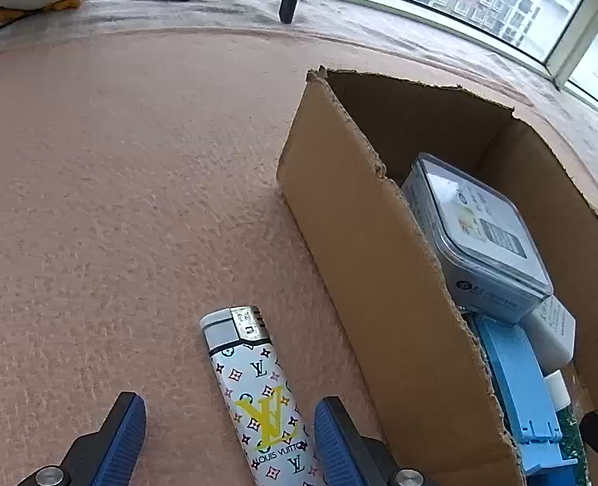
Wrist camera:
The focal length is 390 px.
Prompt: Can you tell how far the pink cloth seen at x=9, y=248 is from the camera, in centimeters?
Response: 13.2 centimeters

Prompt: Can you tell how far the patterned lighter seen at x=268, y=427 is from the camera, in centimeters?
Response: 11.5 centimeters

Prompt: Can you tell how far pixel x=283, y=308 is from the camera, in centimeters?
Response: 15.5 centimeters

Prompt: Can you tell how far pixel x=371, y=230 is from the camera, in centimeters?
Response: 12.7 centimeters

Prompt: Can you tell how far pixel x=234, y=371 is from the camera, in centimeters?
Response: 12.4 centimeters

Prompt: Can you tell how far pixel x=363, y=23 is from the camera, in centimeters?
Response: 44.4 centimeters

